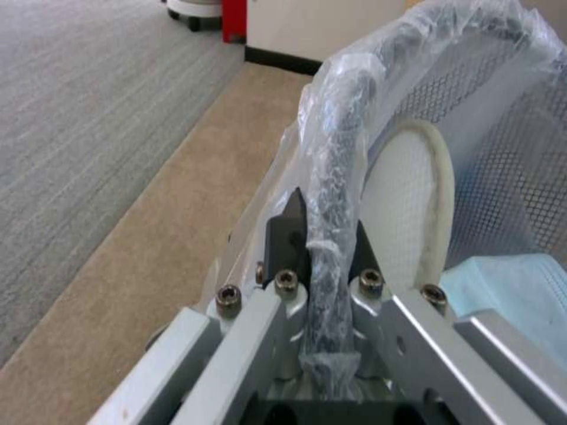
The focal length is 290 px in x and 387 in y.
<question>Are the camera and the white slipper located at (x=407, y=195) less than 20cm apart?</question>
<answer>Yes.</answer>
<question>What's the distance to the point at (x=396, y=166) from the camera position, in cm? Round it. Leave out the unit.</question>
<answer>16</answer>
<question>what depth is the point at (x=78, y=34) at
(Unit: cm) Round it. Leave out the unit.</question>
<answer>123</answer>
